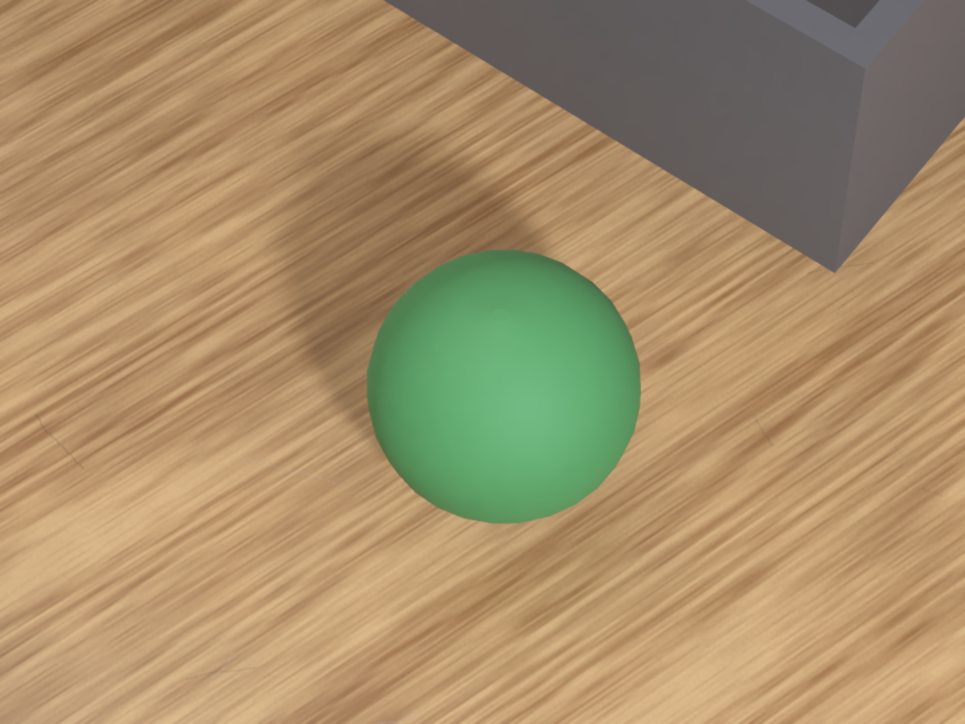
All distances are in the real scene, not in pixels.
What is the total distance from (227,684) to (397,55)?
0.539ft

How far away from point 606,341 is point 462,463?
3.8 centimetres

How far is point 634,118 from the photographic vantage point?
1.999 ft

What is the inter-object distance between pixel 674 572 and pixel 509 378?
0.065 meters

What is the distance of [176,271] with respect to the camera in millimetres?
608

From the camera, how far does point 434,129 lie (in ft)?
2.053

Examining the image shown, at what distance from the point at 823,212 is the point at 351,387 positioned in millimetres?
110

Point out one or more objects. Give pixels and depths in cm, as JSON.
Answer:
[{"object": "ball", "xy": [503, 386], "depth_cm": 52.9}]

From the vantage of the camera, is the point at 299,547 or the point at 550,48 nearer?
the point at 299,547

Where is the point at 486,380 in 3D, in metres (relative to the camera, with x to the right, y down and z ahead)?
(0.001, 0.004, 0.529)

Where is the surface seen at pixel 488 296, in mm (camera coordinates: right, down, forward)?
(1, -13, 536)

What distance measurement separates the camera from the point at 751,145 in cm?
58.5

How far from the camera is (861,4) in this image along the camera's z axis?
2.088 ft

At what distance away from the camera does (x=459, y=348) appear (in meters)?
0.531

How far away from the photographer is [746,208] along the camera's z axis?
0.606 meters

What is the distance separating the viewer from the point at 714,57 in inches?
22.41

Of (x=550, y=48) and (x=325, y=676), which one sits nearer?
(x=325, y=676)

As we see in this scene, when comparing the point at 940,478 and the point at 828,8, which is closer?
the point at 940,478
